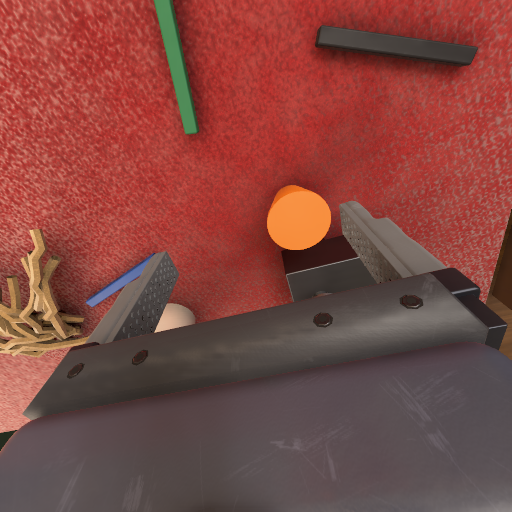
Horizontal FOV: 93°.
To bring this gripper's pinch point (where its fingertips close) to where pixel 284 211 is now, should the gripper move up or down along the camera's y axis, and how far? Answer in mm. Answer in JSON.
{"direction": "up", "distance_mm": 37}

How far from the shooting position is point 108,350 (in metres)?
0.073

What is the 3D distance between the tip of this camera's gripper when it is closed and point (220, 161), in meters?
0.173

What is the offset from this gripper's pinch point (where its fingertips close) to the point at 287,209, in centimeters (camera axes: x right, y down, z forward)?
(3.5, -3.9, 9.7)

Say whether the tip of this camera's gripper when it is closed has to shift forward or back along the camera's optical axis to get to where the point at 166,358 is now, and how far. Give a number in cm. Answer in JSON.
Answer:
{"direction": "back", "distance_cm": 9.2}

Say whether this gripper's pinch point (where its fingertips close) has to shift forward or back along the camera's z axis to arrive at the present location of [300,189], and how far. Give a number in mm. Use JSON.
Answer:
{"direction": "forward", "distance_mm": 95}

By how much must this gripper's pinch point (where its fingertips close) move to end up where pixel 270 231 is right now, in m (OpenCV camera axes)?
(0.018, -0.018, 0.110)

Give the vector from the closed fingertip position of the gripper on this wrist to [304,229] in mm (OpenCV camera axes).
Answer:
(55, -20, 109)

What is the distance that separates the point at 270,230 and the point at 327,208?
63 mm

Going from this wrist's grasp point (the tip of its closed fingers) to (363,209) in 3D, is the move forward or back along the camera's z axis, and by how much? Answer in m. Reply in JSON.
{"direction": "back", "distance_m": 0.028}

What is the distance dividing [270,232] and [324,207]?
0.203ft

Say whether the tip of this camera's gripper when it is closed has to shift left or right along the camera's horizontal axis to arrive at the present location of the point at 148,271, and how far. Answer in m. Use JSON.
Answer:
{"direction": "left", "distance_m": 0.060}

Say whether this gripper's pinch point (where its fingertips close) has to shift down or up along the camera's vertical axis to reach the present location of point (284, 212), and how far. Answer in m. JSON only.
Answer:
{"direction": "up", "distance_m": 0.036}

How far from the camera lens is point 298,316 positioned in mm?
63

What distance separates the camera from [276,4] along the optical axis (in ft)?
0.719

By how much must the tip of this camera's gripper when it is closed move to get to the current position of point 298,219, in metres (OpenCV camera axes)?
(0.047, -0.030, 0.103)

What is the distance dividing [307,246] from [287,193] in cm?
6.6

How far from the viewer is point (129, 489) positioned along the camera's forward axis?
41mm

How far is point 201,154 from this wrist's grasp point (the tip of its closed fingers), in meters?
0.180

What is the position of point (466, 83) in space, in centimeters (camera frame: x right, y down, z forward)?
(21.7, -17.8, 25.1)
